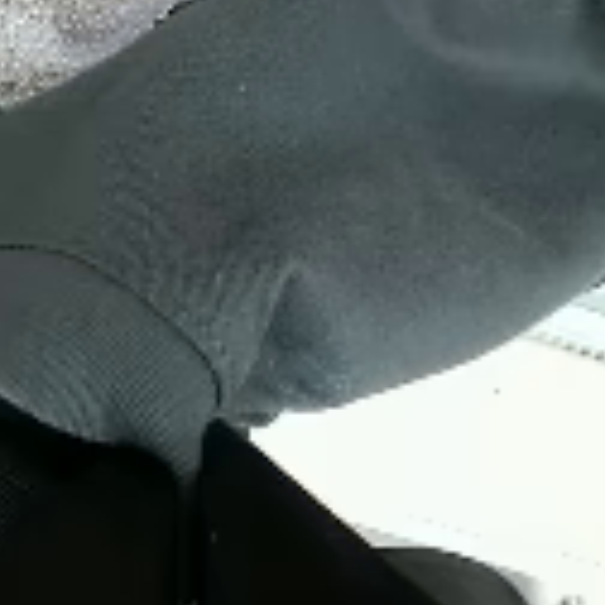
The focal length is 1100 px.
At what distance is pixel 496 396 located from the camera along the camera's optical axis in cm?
40.3

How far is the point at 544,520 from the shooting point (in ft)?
1.419

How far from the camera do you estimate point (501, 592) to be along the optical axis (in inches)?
17.66

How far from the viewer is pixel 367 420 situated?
410 millimetres

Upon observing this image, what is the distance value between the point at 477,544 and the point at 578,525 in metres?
0.038

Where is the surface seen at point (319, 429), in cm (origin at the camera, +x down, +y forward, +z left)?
(4.7, 41.2, -0.6)

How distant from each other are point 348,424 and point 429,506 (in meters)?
0.050

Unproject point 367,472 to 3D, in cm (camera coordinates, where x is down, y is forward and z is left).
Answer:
(6.5, 42.2, -2.4)

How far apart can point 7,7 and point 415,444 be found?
0.213 metres

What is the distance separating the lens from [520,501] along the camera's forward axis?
42.8cm

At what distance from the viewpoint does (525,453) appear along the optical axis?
41.6cm

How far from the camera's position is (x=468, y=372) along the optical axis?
397 mm

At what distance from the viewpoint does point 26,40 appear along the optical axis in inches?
12.71

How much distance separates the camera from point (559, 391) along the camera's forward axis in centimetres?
40.2

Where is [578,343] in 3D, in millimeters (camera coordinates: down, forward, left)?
(14, 392, -94)
